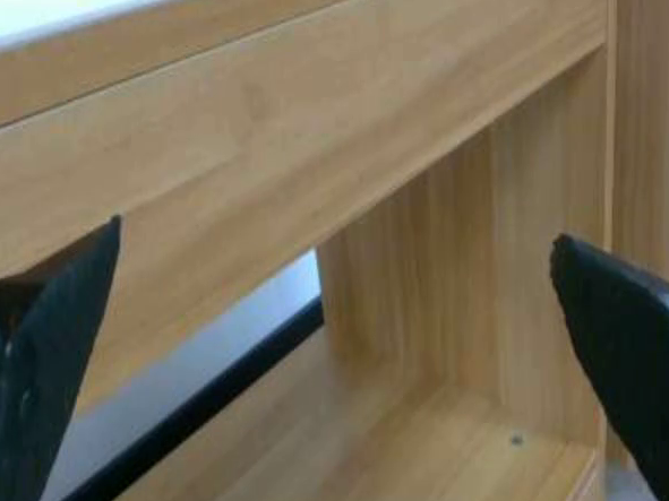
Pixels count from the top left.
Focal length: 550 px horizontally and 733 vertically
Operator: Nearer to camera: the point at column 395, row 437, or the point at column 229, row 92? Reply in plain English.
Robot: The point at column 229, row 92 is nearer the lens.
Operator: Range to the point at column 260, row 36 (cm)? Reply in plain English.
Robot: 21.7 cm or so.
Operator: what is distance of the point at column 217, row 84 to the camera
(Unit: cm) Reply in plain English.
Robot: I'd estimate 20.6 cm.
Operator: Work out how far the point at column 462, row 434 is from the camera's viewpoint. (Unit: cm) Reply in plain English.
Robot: The depth is 61.7 cm.
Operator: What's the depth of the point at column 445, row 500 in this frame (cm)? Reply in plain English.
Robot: 56.1 cm or so.
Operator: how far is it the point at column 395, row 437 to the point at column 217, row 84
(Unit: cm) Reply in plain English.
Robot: They're about 49.4 cm apart.
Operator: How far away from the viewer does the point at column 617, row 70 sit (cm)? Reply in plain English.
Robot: That's 53.7 cm.
